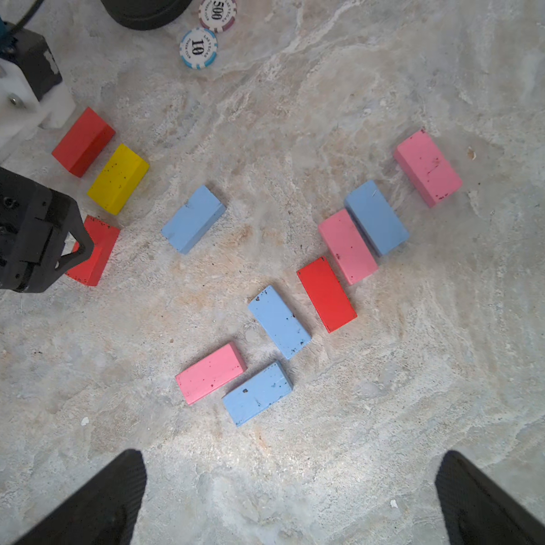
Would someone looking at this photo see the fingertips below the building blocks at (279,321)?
Yes.

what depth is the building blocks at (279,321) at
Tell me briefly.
27.9 cm, roughly.

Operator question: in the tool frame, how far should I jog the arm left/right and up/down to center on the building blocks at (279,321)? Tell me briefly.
Move the gripper 1.1 cm left and 6.3 cm down.

